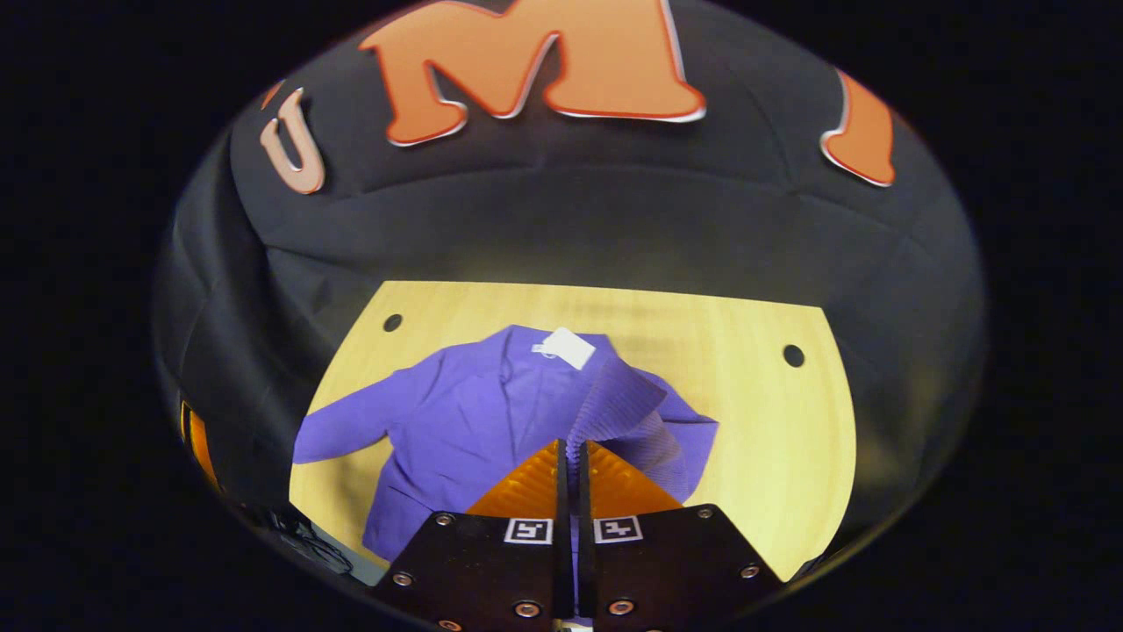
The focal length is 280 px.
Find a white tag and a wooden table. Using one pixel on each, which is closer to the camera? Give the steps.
White tag: pixel (568, 348), depth ≈ 46.5 cm
Wooden table: pixel (754, 421), depth ≈ 34.6 cm
Depths: 34.6 < 46.5
Closer: wooden table
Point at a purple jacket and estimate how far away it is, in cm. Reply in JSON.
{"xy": [465, 421], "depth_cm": 37.9}
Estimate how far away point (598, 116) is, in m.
0.206
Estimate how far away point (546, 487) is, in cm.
9.4
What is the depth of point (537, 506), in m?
0.081
